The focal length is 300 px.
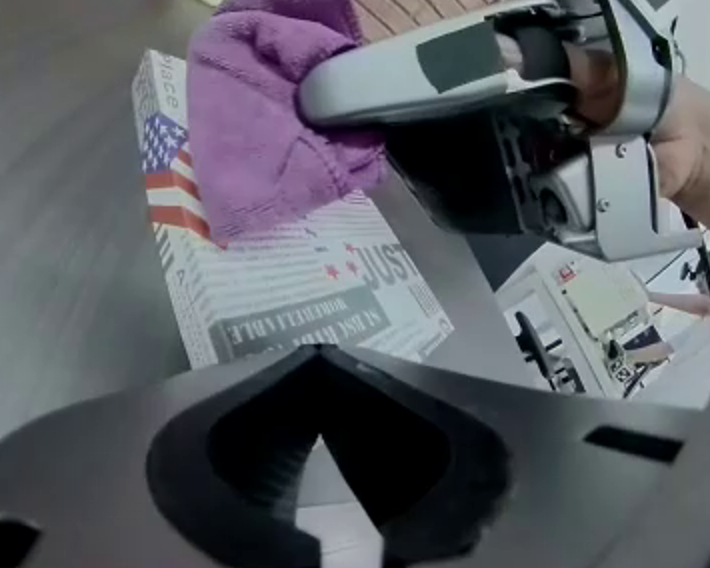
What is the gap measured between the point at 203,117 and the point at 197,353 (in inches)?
3.83

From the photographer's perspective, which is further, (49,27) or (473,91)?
(49,27)

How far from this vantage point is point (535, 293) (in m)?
1.252

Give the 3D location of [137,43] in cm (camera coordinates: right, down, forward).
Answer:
(-20.4, -21.7, 17.7)

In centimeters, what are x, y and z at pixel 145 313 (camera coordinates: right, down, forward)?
(-8.8, 1.7, 11.4)

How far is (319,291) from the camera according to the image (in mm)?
149

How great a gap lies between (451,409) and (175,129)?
6.67 inches

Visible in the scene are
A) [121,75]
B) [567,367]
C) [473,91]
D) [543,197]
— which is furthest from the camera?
[567,367]

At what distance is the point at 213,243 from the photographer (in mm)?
116

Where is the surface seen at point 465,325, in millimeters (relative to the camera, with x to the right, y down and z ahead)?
(124, 49, 348)

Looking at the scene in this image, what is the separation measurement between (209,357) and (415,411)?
3.03 inches

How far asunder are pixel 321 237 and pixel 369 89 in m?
0.096

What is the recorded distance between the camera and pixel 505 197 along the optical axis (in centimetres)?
14.4

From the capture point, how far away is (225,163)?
103 millimetres

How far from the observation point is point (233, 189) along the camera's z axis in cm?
10.5

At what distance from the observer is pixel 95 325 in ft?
0.314

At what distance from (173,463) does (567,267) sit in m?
1.506

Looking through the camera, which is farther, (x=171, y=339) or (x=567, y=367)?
(x=567, y=367)

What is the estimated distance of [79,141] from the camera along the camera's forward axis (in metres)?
0.112

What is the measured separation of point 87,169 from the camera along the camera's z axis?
11.2cm

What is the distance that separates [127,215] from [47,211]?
3.9 centimetres

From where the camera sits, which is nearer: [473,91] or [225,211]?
[473,91]

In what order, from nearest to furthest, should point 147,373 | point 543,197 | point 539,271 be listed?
point 147,373 < point 543,197 < point 539,271
